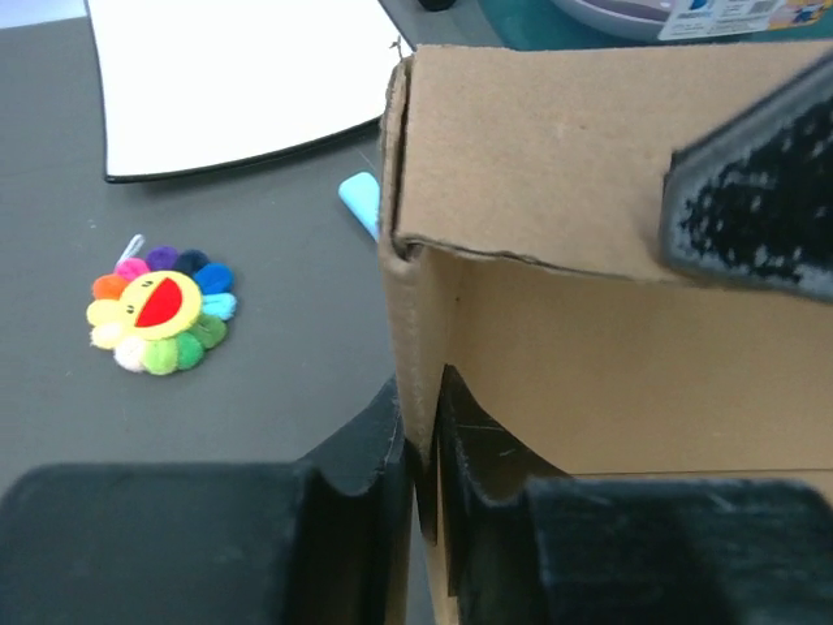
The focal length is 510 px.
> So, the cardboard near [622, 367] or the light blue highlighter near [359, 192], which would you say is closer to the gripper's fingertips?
the cardboard
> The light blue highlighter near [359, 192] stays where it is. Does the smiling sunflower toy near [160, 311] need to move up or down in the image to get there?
up
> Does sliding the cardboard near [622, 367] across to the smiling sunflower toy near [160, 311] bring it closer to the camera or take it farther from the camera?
farther
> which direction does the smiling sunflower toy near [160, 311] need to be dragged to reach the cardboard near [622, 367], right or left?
right
